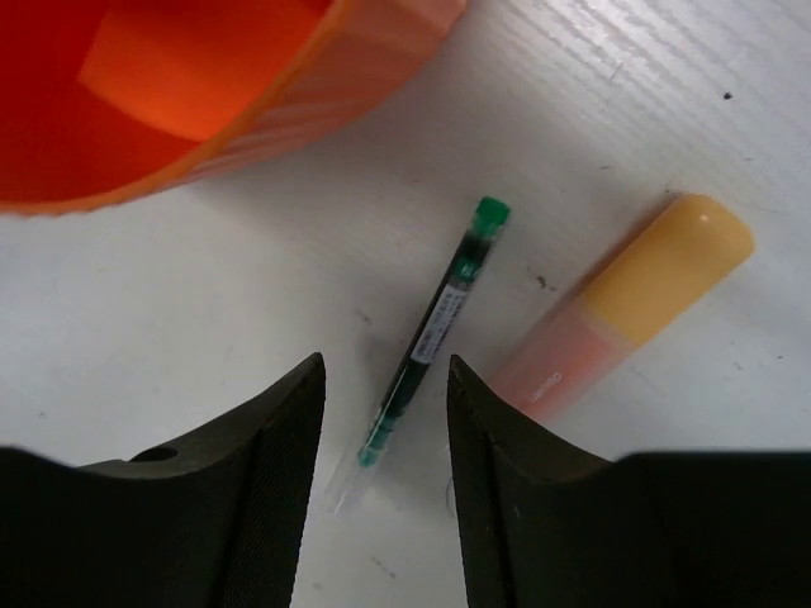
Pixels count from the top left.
how far forward along the tool axis is the peach-orange highlighter @ column 697, row 241 relative to the finger tips
Give it in inches. Reply in plain English. Around 0.5 in forward.
Which way is the green pen @ column 472, row 253 from the gripper, left or right? Reply in plain English. I'm going with right.
In gripper-forward terms, how far away is the green pen @ column 472, row 253 from the tips in inches? Reply in plain English. Close to 1.1 in.
how much to nudge the hand left or right for the peach-orange highlighter @ column 697, row 241
Give it in inches. Reply in plain English. From here, 3.2 in to the right.
